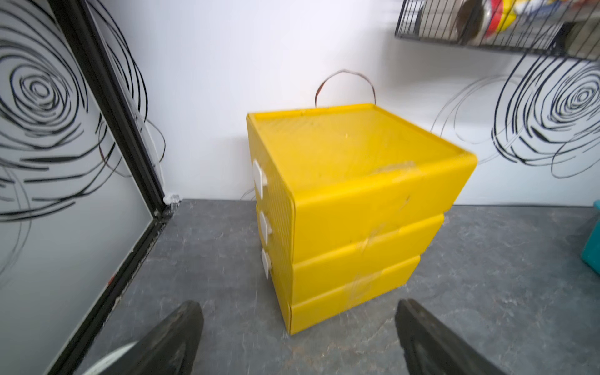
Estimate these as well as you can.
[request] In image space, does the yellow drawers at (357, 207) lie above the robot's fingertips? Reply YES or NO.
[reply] YES
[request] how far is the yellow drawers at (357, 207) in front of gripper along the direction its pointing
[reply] roughly 9.1 centimeters
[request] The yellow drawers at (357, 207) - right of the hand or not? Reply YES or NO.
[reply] YES
